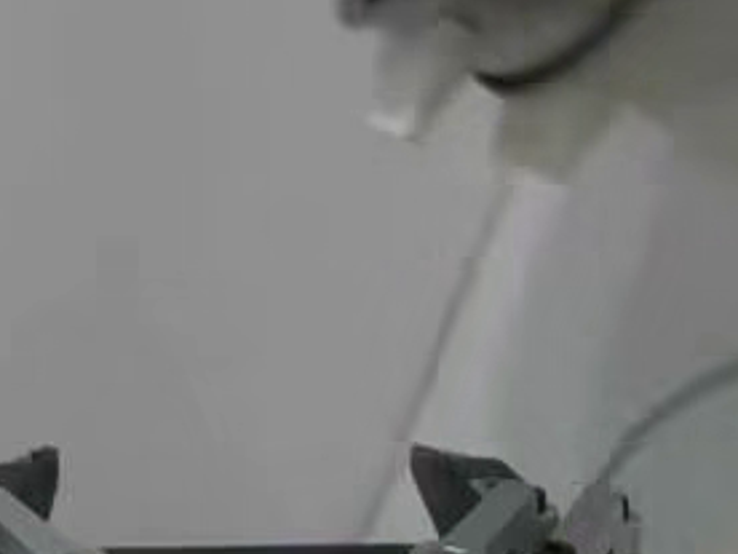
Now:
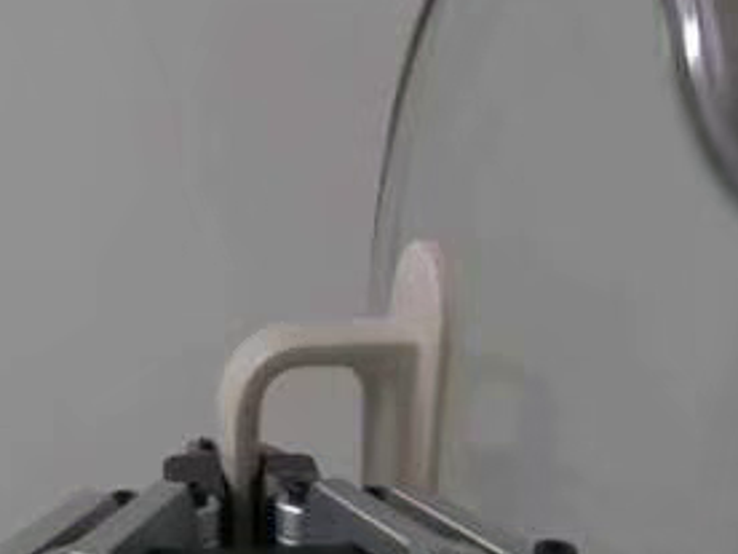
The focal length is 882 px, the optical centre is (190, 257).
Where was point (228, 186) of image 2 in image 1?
[32, 41]
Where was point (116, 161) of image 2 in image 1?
out of view
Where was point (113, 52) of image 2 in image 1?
out of view
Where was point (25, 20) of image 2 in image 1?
out of view
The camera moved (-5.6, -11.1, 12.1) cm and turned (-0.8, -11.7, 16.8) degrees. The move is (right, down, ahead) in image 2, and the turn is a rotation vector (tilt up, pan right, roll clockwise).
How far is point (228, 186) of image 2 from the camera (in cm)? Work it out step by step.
Same point in image 1: (32, 41)
Lens distortion: small
With the camera's turn undone = (32, 41) rotated by (0.8, 11.7, -16.8) degrees = (155, 61)
Parallax in y = 61 - 186 = -125 px
Pixels from centre = 61 - 257 = -196 px
Depth = (focal length · move down - pixels from centre · move ahead) / parallax = (882 · (-11.1) - (-196) · 12.1) / (-125) = (-9790.2 - (-2371.6)) / (-125) = -7418.6 / (-125) = 59.3 cm
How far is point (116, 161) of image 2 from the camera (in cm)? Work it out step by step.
Same point in image 1: out of view, so can't triangulate
Depth by eye ≈ 60.4 cm
